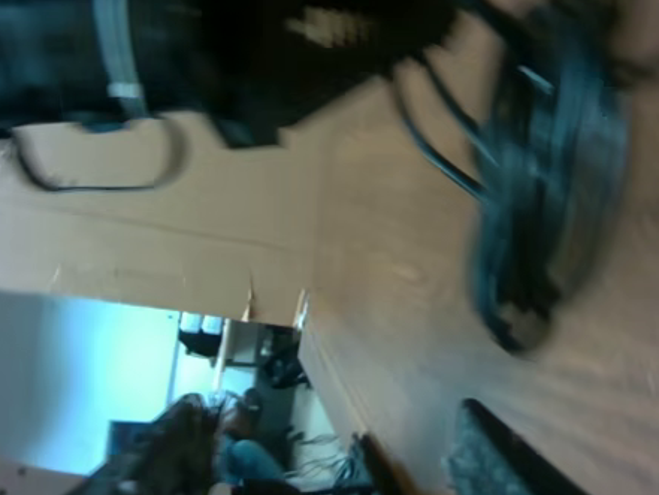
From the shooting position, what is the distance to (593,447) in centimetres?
26.2

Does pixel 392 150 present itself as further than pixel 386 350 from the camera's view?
Yes

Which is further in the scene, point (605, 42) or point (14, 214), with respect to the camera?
point (14, 214)

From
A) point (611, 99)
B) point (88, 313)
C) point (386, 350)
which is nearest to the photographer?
point (611, 99)

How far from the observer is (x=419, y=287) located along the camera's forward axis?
1.616 ft

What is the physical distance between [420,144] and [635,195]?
0.304 meters

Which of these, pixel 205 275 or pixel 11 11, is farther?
pixel 205 275

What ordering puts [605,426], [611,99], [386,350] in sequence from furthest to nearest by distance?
[386,350] > [611,99] > [605,426]

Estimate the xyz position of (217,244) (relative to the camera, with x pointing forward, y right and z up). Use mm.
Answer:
(897, -205, 6)

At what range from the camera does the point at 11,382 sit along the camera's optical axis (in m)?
2.895

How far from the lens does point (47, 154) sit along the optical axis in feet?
2.630

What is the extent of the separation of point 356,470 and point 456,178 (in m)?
0.314

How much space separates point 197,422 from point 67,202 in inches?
33.72

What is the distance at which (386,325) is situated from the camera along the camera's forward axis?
1.827ft

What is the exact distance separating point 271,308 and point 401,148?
46.7 centimetres

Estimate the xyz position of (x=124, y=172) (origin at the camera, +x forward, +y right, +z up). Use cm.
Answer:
(83.8, -35.1, 12.8)

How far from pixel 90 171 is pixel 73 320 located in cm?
249.3

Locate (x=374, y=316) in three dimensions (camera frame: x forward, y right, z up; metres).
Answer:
(0.591, 0.055, -0.083)

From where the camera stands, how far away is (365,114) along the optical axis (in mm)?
764

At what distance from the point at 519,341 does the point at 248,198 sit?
65.1cm

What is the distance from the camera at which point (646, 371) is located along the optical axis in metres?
0.239

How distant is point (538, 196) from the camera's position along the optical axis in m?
0.303

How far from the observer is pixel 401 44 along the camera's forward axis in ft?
0.564
